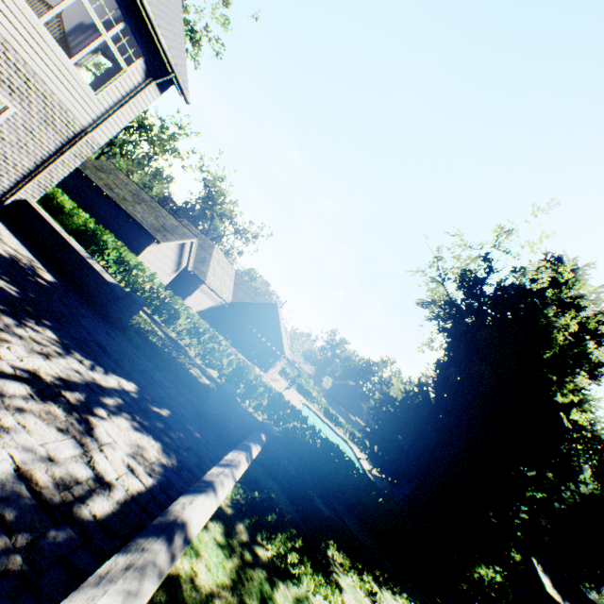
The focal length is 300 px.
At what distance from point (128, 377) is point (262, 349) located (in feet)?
109

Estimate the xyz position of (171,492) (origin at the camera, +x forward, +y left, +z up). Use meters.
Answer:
(4.32, 1.87, -2.72)

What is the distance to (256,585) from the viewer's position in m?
4.14

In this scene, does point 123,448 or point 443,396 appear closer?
point 123,448

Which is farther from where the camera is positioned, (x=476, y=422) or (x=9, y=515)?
(x=476, y=422)

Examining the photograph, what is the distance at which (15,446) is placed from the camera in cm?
310

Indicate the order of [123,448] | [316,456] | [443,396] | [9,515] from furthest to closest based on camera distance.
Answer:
[443,396] → [316,456] → [123,448] → [9,515]

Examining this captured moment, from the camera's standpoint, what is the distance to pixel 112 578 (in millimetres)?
1849

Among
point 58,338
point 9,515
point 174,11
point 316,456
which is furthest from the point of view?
point 316,456

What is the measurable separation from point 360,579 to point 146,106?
14.8m

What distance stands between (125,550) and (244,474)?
4853 mm

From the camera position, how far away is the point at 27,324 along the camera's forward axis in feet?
16.9

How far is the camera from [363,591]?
6.51 meters

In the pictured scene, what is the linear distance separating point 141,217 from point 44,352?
68.7ft

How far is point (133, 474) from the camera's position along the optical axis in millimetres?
4051

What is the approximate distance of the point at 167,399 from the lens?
6.86 m

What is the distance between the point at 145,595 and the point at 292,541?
4.62 meters

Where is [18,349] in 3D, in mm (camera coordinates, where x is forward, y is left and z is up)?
(4398, 4130, -694)

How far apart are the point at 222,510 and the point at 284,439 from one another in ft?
35.9

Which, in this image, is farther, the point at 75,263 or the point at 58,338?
the point at 75,263

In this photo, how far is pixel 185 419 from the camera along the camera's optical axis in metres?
6.70

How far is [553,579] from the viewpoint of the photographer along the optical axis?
28.1m

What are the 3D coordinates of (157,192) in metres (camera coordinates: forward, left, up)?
(66.31, 31.81, 24.14)
